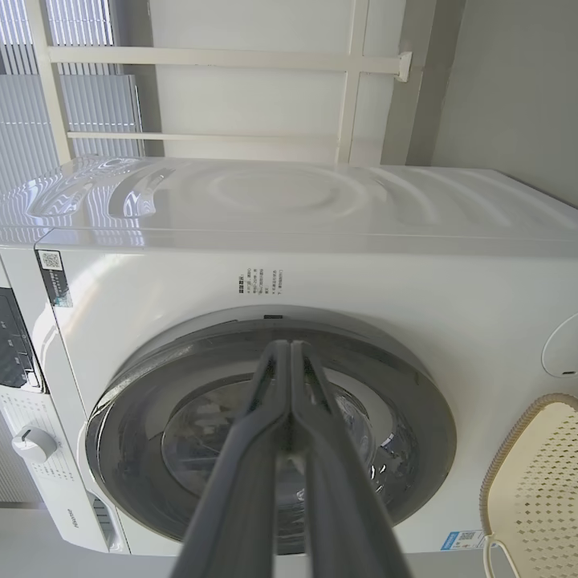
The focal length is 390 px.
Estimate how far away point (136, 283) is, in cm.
39.9
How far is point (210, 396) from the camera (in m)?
0.477
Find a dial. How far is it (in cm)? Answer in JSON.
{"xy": [34, 444], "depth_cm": 51.1}
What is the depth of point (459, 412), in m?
0.495
